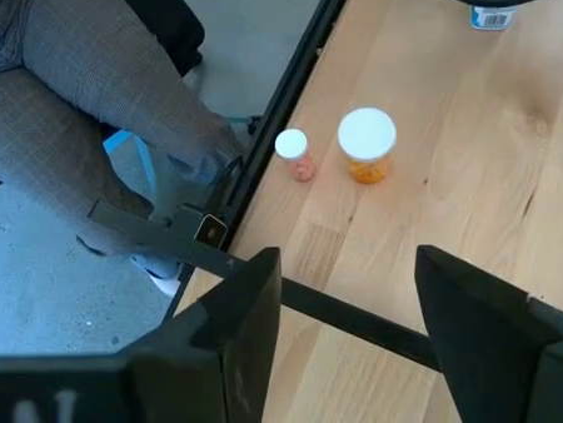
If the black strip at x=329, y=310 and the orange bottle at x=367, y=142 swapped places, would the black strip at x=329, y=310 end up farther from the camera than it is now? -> yes
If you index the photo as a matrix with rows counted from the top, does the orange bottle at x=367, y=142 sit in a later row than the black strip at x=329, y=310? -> no
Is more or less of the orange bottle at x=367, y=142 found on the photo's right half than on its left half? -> more
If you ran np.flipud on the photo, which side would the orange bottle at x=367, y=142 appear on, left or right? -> right
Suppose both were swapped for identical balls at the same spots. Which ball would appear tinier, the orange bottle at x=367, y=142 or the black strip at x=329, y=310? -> the orange bottle
